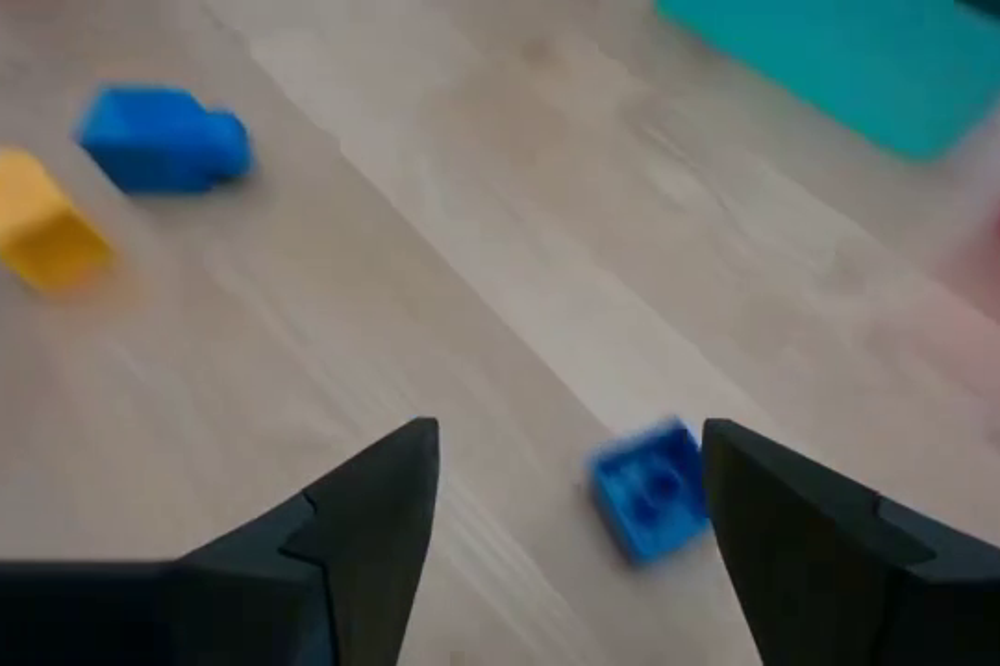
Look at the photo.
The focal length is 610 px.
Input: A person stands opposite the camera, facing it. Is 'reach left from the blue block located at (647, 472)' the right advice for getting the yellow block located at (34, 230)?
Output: no
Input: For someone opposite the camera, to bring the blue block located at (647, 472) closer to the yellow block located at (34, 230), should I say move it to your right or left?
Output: right
